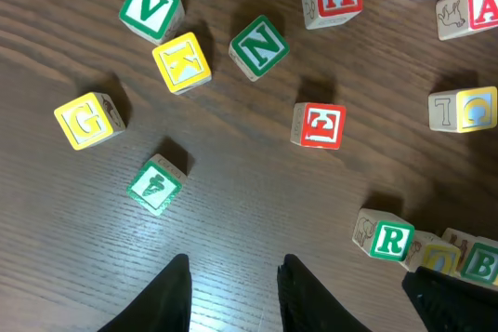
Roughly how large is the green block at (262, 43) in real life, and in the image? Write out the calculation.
Actual size ~ 3.2 cm
Endpoints: (239, 64), (277, 31)
Apparent size = sqrt((277 - 239)**2 + (64 - 31)**2) = 50 px
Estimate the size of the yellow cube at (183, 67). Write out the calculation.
Actual size ~ 3.2 cm
Endpoints: (172, 40), (192, 87)
Apparent size = sqrt((192 - 172)**2 + (87 - 40)**2) = 51 px
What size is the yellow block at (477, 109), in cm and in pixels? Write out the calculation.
Actual size ~ 2.9 cm
Endpoints: (476, 88), (479, 129)
Apparent size = sqrt((479 - 476)**2 + (129 - 88)**2) = 41 px
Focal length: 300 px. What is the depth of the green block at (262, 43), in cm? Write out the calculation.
Depth = focal length * actual size / apparent size = 300 * 3.2 / 50 = 19.2 cm
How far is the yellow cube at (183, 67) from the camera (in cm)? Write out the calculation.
Depth = focal length * actual size / apparent size = 300 * 3.2 / 51 = 18.8 cm
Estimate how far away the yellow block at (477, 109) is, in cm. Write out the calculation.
Depth = focal length * actual size / apparent size = 300 * 2.9 / 41 = 21.2 cm
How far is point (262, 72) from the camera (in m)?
0.20
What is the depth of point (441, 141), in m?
0.25
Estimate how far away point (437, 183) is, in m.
0.25
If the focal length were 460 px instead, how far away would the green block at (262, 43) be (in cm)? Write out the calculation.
Depth = focal length * actual size / apparent size = 460 * 3.2 / 50 = 29.4 cm
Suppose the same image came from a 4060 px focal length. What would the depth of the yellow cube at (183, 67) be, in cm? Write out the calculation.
Depth = focal length * actual size / apparent size = 4060 * 3.2 / 51 = 254.7 cm
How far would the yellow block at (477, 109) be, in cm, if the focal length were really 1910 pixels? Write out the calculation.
Depth = focal length * actual size / apparent size = 1910 * 2.9 / 41 = 135.1 cm
